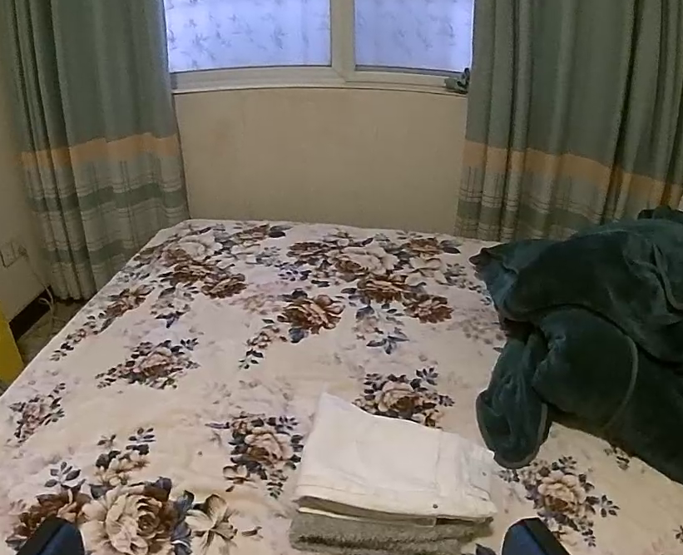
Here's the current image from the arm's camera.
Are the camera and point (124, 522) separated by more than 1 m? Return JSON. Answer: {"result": false}
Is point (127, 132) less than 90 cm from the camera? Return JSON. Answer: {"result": false}
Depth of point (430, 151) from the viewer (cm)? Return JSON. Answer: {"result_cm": 182.1}
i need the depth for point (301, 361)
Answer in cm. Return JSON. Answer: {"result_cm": 109.4}
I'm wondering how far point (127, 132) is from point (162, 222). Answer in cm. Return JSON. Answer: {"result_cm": 41.9}
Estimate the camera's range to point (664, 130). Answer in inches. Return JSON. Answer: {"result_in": 58.5}
